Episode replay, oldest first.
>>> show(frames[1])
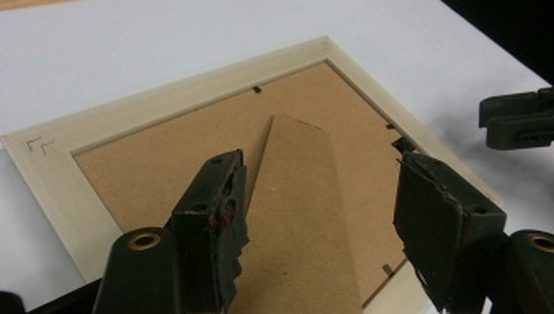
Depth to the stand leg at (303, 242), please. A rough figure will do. 16cm
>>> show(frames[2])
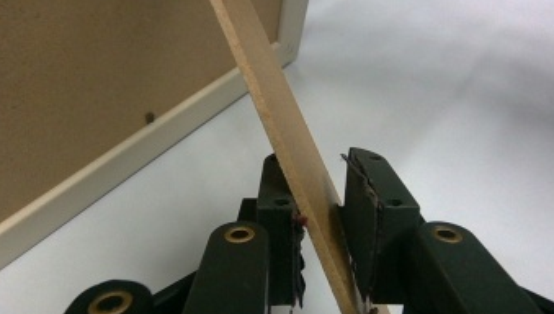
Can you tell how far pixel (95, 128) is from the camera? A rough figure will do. 16cm
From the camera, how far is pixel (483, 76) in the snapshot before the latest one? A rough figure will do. 40cm
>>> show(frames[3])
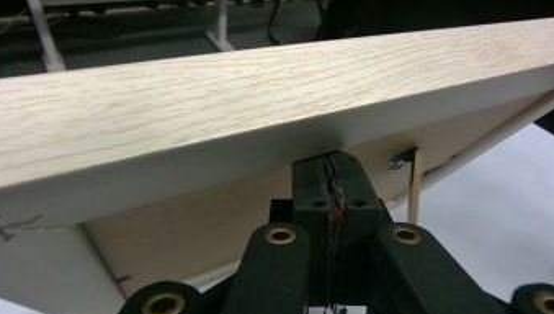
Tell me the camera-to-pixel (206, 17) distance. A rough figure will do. 207cm
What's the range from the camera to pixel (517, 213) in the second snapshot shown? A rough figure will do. 19cm
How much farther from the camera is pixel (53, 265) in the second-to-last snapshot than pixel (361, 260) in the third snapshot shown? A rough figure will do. 9cm
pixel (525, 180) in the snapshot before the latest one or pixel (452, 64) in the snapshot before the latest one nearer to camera pixel (525, 180) in the snapshot before the latest one
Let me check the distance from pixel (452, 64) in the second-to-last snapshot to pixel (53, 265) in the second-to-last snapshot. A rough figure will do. 30cm
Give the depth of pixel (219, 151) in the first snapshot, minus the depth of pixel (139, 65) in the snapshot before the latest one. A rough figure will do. 5cm
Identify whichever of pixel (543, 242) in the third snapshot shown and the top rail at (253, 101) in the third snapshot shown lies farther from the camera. pixel (543, 242) in the third snapshot shown
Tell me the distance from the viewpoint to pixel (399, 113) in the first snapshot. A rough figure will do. 28cm
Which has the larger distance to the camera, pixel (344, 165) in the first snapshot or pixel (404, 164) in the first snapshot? pixel (344, 165) in the first snapshot
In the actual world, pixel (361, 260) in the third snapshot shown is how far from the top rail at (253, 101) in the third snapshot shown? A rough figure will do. 4cm
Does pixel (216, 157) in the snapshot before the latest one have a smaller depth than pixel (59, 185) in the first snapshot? no
